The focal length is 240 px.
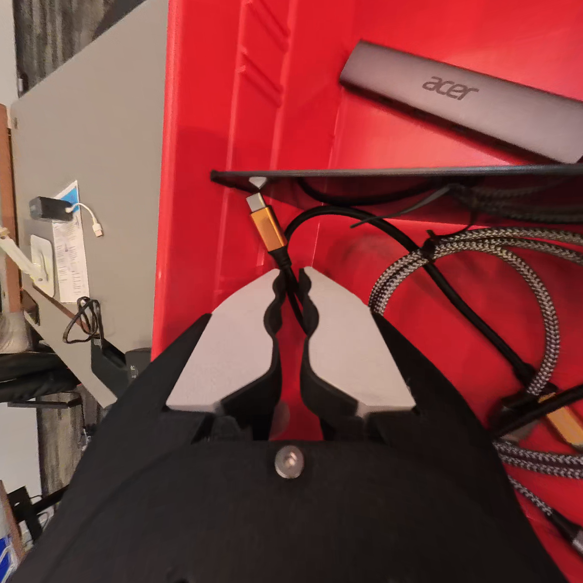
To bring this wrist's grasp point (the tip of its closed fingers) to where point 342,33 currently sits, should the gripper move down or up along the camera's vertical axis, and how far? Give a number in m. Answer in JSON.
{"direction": "up", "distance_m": 0.133}

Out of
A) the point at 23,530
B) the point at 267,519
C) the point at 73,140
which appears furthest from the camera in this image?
the point at 23,530

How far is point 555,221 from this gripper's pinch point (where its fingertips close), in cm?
11.0

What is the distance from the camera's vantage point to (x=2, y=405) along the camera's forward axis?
3.294 meters

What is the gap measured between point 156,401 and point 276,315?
2.05 inches

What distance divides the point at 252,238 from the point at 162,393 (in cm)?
8.3

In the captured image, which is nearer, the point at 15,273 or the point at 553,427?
the point at 553,427

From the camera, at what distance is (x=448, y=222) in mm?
114

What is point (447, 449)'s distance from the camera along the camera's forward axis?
0.178ft

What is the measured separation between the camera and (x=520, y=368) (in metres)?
0.109

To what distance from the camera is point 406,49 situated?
132 mm

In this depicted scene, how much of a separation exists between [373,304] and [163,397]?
92 millimetres

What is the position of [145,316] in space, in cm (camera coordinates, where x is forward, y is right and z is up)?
(43.0, -25.7, -4.5)

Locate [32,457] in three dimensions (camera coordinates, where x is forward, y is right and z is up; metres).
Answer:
(3.502, -3.706, -2.380)

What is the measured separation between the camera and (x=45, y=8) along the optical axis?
241.5 cm

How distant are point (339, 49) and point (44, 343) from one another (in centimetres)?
197.9

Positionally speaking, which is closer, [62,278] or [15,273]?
[62,278]

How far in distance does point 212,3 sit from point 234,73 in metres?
0.019

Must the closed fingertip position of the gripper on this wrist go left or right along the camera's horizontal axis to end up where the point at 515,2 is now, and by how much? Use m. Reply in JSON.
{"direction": "right", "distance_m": 0.097}

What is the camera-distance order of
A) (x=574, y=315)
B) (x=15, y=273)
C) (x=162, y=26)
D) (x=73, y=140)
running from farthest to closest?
(x=15, y=273) → (x=73, y=140) → (x=162, y=26) → (x=574, y=315)

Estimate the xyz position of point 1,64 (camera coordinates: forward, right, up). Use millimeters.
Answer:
(2797, -3315, 2592)

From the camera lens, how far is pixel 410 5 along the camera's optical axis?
129 millimetres

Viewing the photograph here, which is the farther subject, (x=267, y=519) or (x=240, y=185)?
(x=240, y=185)

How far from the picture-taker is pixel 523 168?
52 mm

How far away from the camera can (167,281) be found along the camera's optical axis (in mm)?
95

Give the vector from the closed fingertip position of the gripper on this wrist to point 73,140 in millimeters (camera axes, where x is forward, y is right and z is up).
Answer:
(404, -489, 327)

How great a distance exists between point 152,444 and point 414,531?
0.177 ft
